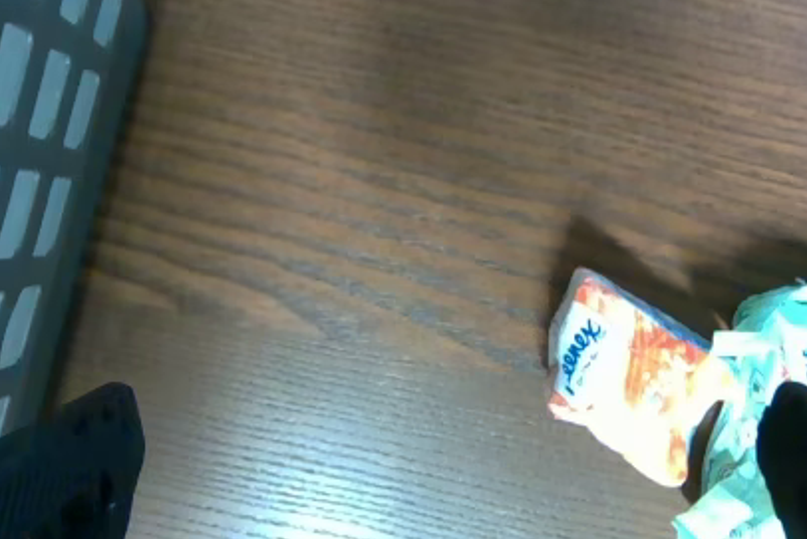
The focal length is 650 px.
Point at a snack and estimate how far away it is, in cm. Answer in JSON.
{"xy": [639, 378], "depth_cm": 21.5}
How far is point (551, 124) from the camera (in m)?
0.266
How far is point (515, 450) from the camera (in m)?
0.252
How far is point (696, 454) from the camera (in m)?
0.239
